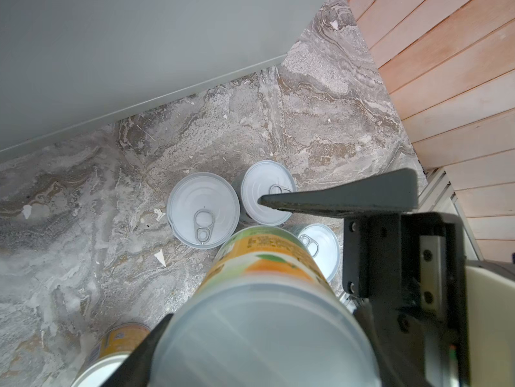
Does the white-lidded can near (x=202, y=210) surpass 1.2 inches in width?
yes

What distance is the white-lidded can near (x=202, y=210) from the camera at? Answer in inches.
8.9 inches

